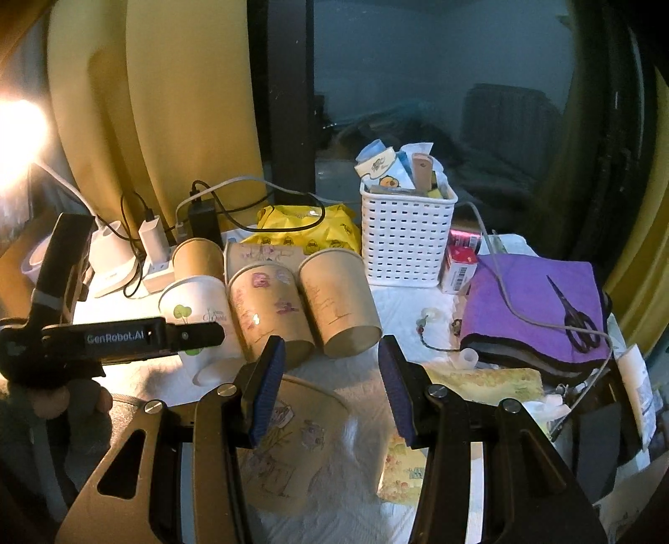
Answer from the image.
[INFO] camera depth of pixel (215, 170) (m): 0.296
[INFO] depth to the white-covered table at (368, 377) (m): 0.226
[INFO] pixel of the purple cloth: (535, 306)
